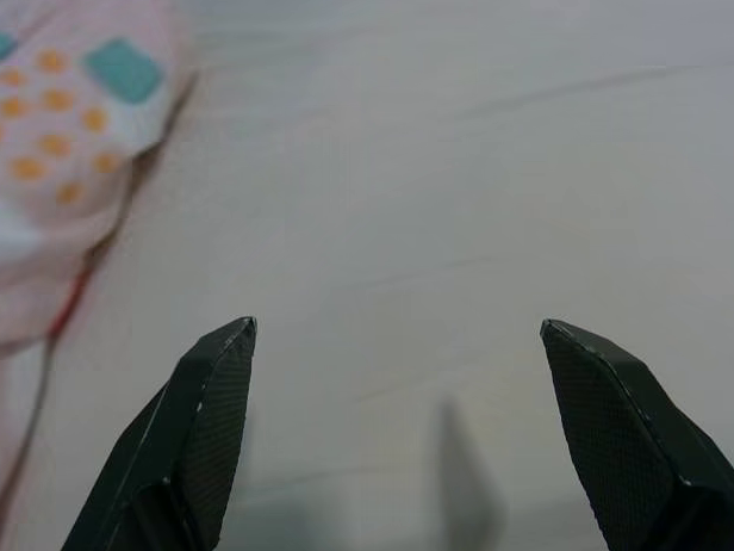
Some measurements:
The difference in camera distance, the point at (240, 165) minus the point at (516, 265), is 8.2 cm.
The depth of the point at (486, 130) is 25.7 cm.
Between the point at (200, 109) and the point at (22, 237), the more distant from the lens is the point at (200, 109).
The depth at the point at (173, 422) is 7.2 cm.
The estimated distance from the point at (200, 109) to the point at (173, 422) is 30.4 cm.
